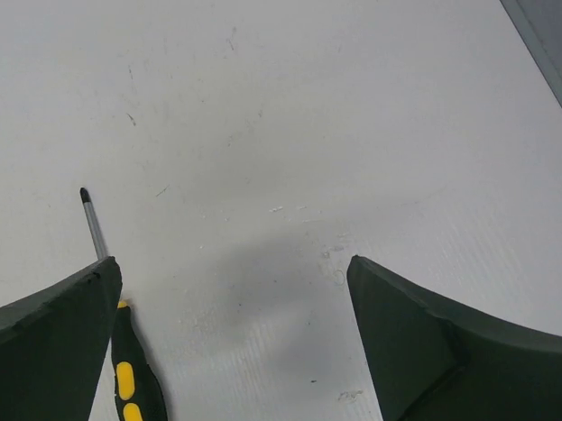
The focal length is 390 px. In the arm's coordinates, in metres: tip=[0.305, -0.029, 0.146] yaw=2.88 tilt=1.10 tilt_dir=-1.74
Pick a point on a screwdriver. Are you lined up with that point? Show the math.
Screwdriver: pixel (141, 407)
Where the gripper would land, going straight down: (271, 282)
Error right in the picture: about -0.082 m
Error up in the picture: about -0.079 m
Picture right, in the arm's axes = (cos(yaw), sin(yaw)) = (cos(2.88), sin(2.88)) = (-0.966, 0.259)
Picture up, in the arm's axes = (-sin(yaw), cos(yaw)) = (-0.259, -0.966)
Move = error right * picture right + error up * picture up = -0.082 * (-0.966, 0.259) + (-0.079) * (-0.259, -0.966) = (0.100, 0.055) m
Target = tip + move = (0.305, -0.029) + (0.100, 0.055) = (0.405, 0.026) m
Length of the move = sqrt(0.100^2 + 0.055^2) = 0.114 m
Lined up (within 0.02 m)? 0.114 >= 0.02, so no
